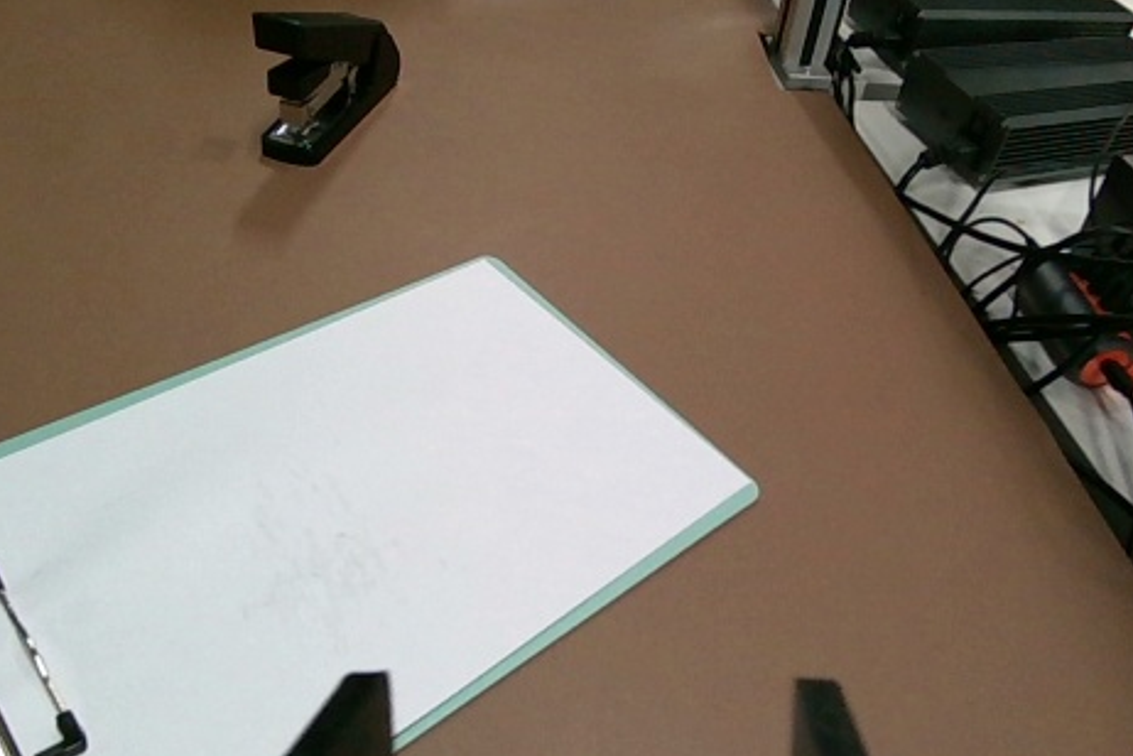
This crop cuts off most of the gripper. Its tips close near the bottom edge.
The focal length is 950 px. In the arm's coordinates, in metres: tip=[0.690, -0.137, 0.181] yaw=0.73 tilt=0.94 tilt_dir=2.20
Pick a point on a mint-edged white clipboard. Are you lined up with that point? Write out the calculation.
Mint-edged white clipboard: at (315, 521)
Spot straight below the gripper: below the picture
Offset right in the picture ≈ -0.111 m
Offset up in the picture ≈ 0.174 m
Picture right, in the arm's axes = (cos(yaw), sin(yaw)) = (cos(0.73), sin(0.73)) = (0.745, 0.667)
Picture up, in the arm's axes = (-sin(yaw), cos(yaw)) = (-0.667, 0.745)
Move = offset right * picture right + offset up * picture up = -0.111 * (0.745, 0.667) + 0.174 * (-0.667, 0.745) = (-0.199, 0.056) m
Goal = tip + move = (0.690, -0.137) + (-0.199, 0.056) = (0.491, -0.081) m
Distance to move = sqrt((-0.199)^2 + 0.056^2) = 0.207 m
Lined up (within 0.02 m)? 0.207 >= 0.02, so no
